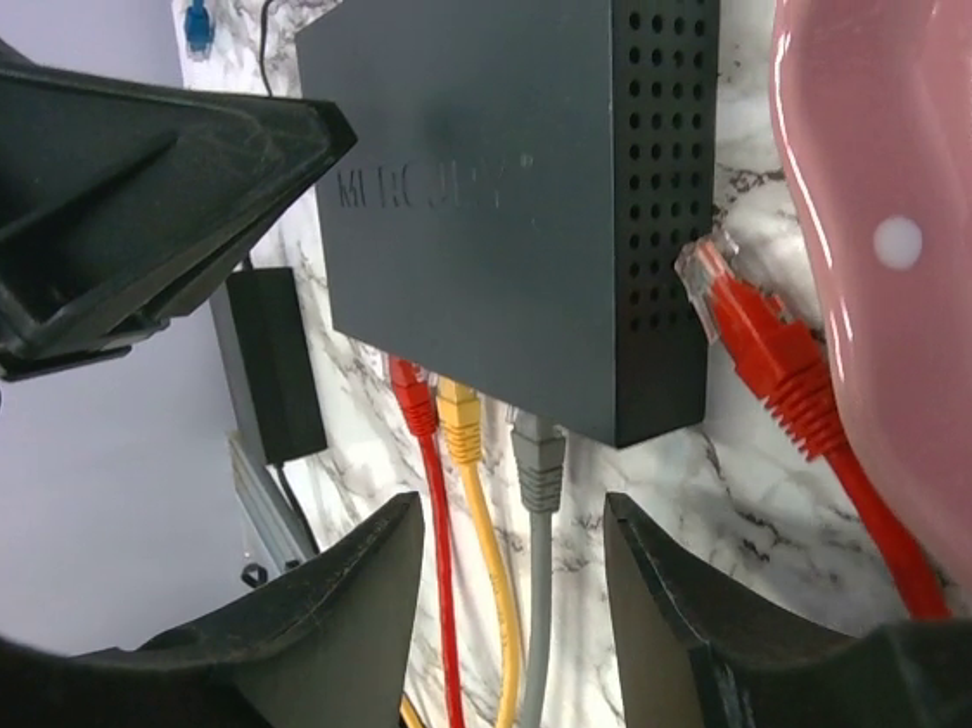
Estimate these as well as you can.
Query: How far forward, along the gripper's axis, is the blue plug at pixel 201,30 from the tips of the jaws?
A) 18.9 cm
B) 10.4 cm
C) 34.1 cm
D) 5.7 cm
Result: C
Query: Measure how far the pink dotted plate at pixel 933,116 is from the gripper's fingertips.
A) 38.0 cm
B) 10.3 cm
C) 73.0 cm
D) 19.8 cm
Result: B
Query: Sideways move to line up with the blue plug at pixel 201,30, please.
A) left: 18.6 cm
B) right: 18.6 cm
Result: A
